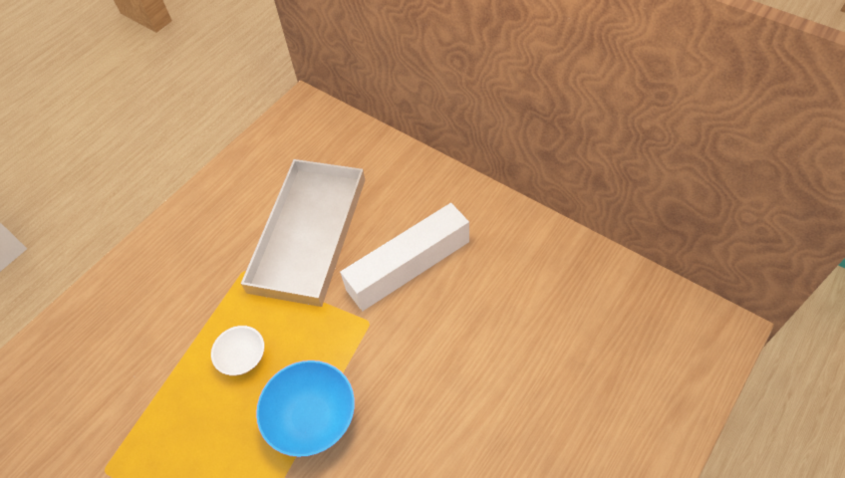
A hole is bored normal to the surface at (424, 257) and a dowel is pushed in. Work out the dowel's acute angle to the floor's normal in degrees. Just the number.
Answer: 90
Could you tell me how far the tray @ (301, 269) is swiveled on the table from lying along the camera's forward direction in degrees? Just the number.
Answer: 18
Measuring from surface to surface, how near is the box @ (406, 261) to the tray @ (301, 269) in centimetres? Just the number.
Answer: 3
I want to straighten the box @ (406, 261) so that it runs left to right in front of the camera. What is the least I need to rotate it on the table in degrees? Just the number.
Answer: 36
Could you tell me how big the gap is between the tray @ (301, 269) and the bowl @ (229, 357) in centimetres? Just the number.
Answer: 7
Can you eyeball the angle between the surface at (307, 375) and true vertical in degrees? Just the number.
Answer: 38
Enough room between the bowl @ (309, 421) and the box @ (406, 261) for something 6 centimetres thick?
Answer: Yes.
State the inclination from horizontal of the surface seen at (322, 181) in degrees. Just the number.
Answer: 0
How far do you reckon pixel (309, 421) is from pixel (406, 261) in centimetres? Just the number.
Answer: 29
